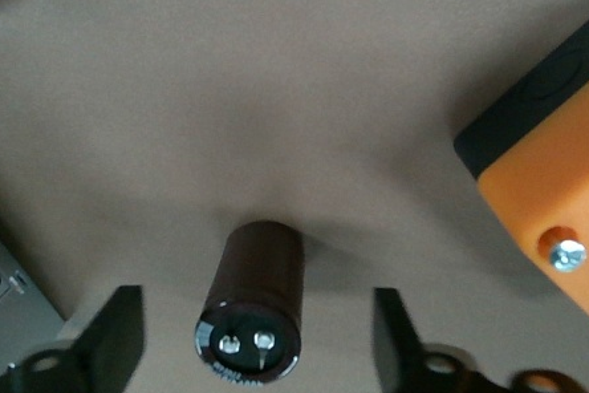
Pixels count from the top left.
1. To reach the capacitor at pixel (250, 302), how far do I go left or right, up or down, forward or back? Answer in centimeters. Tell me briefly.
The capacitor at pixel (250, 302) is 0.0cm to the left, 1.9cm up and 2.5cm back.
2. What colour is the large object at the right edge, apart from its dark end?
Bright orange
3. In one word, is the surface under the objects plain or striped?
Plain
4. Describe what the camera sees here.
A dark cylindrical capacitor with two metal terminals lies on a plain greyish-beige surface, between two black gripper fingers. An orange and black object with a shiny metal screw or bolt is partly in view on the right. Part of a grey object shows at the left edge.
